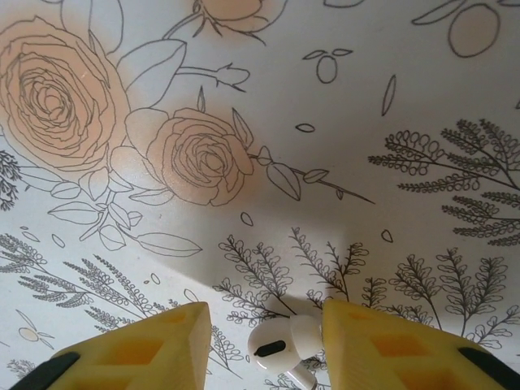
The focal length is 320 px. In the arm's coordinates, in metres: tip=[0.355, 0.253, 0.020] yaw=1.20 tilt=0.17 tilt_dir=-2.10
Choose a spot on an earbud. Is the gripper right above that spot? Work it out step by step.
Earbud: at (280, 343)
Spot straight below the gripper: (269, 299)
Error right in the picture ≈ 0.005 m
Error up in the picture ≈ -0.005 m
Picture right, in the arm's axes = (cos(yaw), sin(yaw)) = (cos(1.20), sin(1.20)) = (0.362, 0.932)
Picture up, in the arm's axes = (-sin(yaw), cos(yaw)) = (-0.932, 0.362)
Move = error right × picture right + error up × picture up = 0.005 × (0.362, 0.932) + (-0.005) × (-0.932, 0.362) = (0.006, 0.003) m
Target = tip + move = (0.355, 0.253) + (0.006, 0.003) = (0.361, 0.256) m
Distance to move = √(0.006² + 0.003²) = 0.007 m
Lined up (within 0.02 m)? 0.007 < 0.02, so yes
